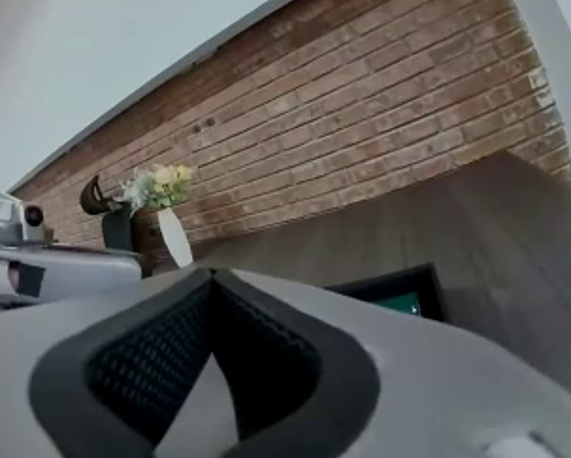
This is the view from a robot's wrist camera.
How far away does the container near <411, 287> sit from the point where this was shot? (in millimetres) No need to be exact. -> 357
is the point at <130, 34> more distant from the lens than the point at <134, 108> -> no
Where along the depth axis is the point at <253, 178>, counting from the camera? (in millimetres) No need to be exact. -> 965
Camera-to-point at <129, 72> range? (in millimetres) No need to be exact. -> 790
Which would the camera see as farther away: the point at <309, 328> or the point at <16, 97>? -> point at <16, 97>
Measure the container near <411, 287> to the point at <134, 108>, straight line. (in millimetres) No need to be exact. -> 1137
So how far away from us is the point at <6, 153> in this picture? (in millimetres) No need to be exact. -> 1283
